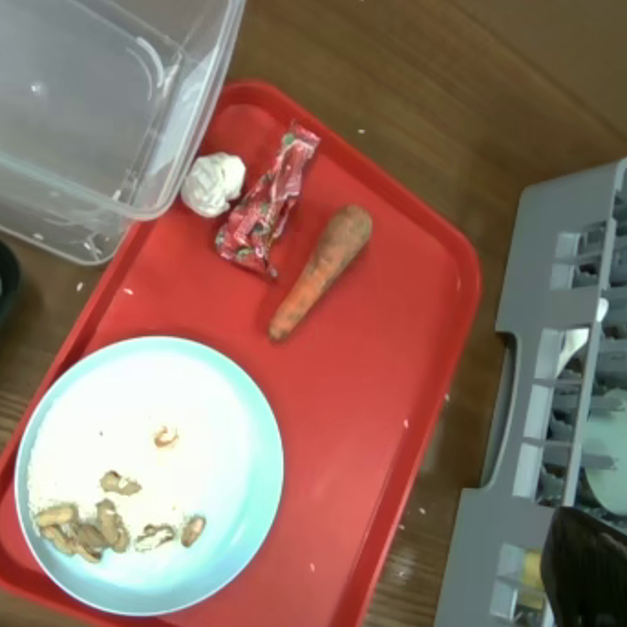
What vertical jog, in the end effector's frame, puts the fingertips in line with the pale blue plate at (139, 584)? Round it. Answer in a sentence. In the gripper's own frame, the vertical correction needed to align with the pale blue plate at (139, 584) is 26 centimeters down.
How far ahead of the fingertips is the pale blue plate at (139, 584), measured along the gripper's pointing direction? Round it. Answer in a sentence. The along-axis distance from the fingertips to the pale blue plate at (139, 584) works out to 21 centimeters.
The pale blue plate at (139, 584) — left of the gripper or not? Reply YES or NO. YES.
